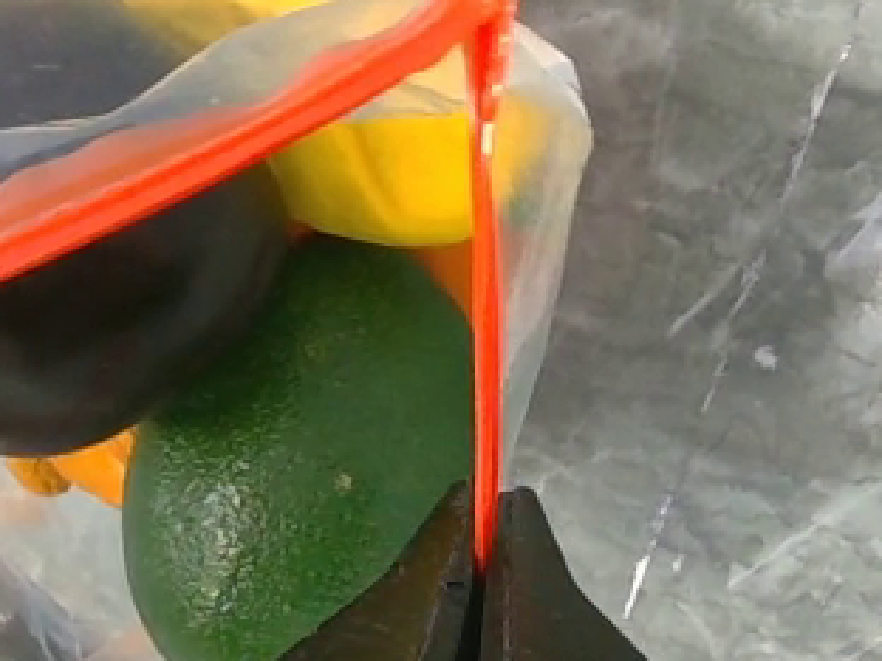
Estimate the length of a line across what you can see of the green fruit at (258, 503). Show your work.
Actual span ≈ 7.3 cm
Edges: (147, 629), (443, 295)
Apparent span = √((443 - 147)² + (629 - 295)²) = 446 px
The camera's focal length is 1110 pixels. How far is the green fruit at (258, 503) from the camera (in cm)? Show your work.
Distance = focal length × actual span / apparent span = 1110 × 7.3 / 446 = 18.2 cm
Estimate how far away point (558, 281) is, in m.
0.255
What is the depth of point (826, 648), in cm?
25.6
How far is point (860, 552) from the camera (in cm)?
24.3
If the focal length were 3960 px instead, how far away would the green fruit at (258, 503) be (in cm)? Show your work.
Distance = focal length × actual span / apparent span = 3960 × 7.3 / 446 = 64.8 cm
